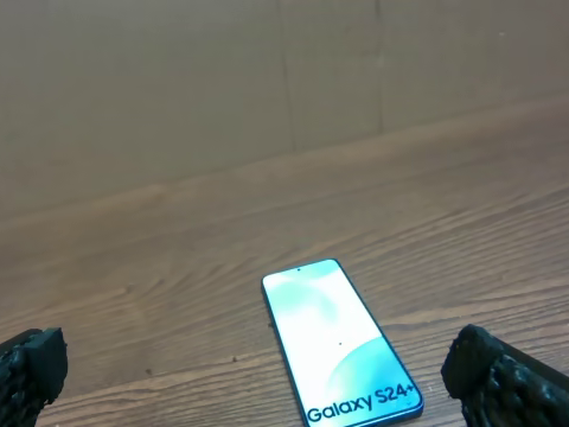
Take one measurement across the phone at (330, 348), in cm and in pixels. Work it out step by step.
Real span ≈ 7.4 cm
Opposite edges: (285, 363), (382, 333)
Span in pixels = √((382 − 285)² + (363 − 333)²) = 102 px
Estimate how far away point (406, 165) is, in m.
0.519
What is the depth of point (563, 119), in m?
0.554
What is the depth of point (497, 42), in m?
0.598
